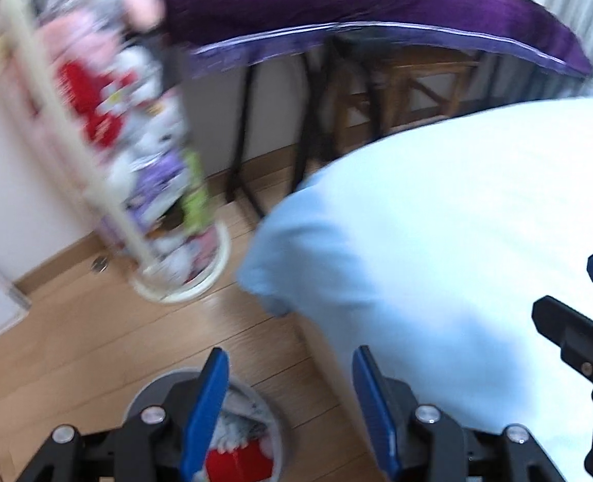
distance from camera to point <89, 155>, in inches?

14.3 in

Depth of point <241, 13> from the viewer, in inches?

12.7 in

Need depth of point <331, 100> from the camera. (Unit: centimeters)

82.3 cm

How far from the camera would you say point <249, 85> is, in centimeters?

64.5 cm

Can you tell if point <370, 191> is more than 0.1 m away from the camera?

Yes

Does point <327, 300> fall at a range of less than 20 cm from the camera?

No

